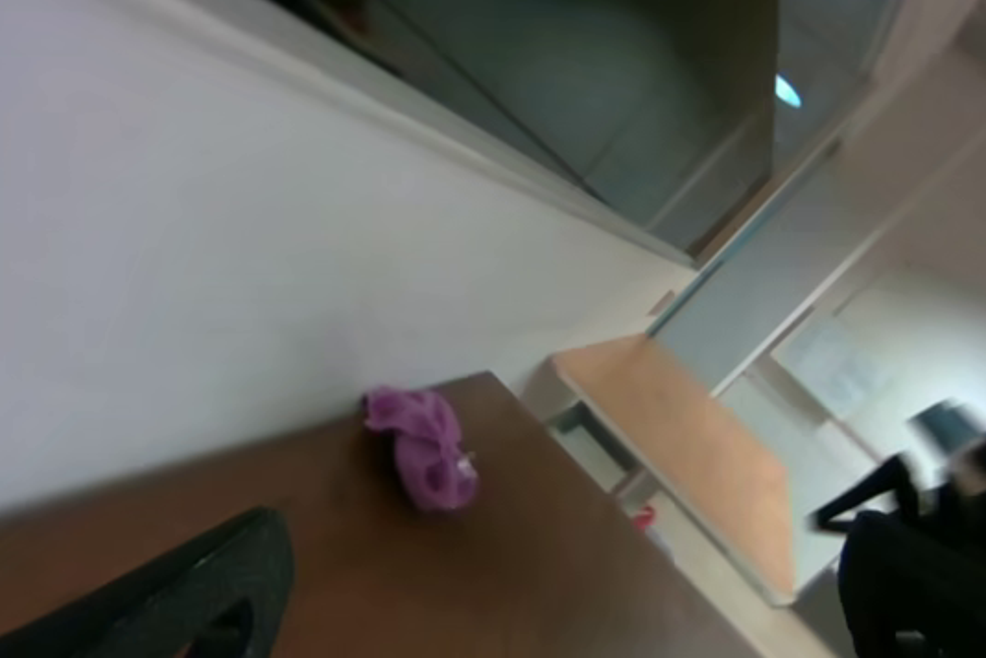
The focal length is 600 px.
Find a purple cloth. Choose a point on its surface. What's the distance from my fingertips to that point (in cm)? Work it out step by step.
Where the fingertips would meet: pixel (557, 539), depth ~ 9.5 cm
Purple cloth: pixel (424, 446), depth ~ 73.5 cm
Forward = object depth - fingertip depth = 73.5 - 9.5 = 64.0 cm
Right of the fingertips ~ -16.9 cm
Down from the fingertips ~ 11.3 cm
Straight-line distance = sqrt(forward**2 + right**2 + down**2) = sqrt(64.0**2 + (-16.9)**2 + 11.3**2) = 67.2 cm
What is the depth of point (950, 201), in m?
2.329
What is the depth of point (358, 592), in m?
0.567
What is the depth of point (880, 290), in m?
2.406
